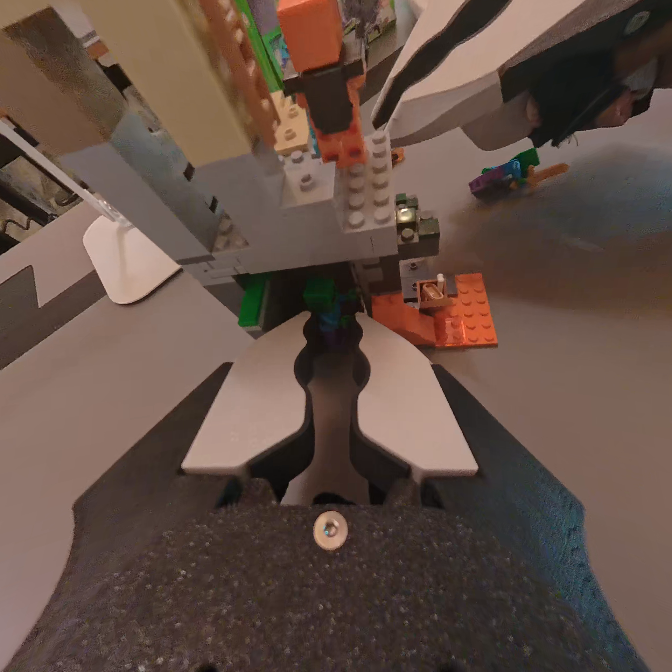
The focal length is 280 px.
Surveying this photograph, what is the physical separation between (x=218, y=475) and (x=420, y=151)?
28.2 centimetres

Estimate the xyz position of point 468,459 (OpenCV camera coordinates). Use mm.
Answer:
(31, 29, 65)

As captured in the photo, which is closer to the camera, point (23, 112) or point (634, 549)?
point (23, 112)

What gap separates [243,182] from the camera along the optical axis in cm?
6.9

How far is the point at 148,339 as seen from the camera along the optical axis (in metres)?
0.22

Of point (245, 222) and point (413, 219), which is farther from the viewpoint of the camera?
point (413, 219)

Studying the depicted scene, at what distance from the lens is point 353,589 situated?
0.04m

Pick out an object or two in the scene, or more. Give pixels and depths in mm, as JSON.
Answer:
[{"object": "orange plate", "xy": [469, 309], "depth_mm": 165}, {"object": "lego build", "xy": [301, 232], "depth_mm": 84}]

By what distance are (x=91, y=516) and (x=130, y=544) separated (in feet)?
0.04

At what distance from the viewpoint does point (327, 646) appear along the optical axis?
3.8 cm

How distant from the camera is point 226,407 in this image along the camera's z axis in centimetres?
7.7

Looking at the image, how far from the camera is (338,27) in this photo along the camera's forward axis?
0.06 m

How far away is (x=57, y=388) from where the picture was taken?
0.22 meters

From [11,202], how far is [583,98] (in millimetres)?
2026

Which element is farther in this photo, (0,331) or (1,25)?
(0,331)

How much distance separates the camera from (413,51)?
128 mm

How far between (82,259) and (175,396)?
0.749 ft

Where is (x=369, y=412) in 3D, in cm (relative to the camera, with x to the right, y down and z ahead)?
(0.9, 2.1, 7.7)
